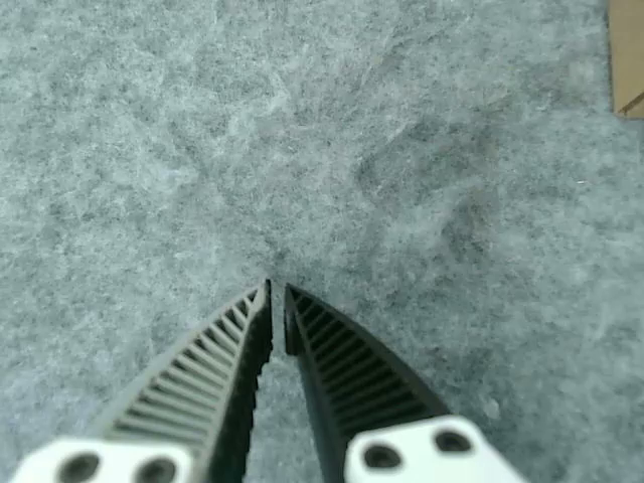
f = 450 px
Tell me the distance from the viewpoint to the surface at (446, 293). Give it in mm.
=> 141mm.
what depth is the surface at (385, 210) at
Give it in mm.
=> 147mm.
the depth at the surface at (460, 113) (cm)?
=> 15.4cm.
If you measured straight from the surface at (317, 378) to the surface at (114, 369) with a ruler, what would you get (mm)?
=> 76mm.
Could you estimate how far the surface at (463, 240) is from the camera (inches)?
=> 5.7in.
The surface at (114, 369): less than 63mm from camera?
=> Nope.
